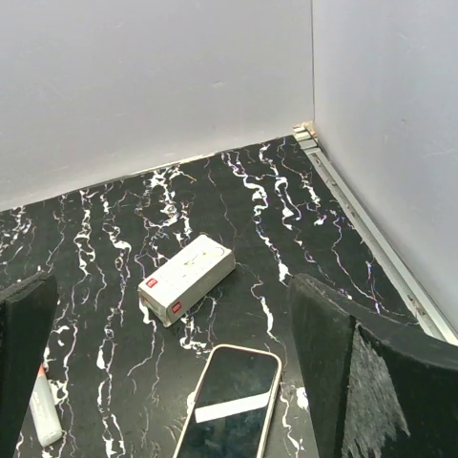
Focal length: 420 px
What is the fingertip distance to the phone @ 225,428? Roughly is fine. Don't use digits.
eleven inches
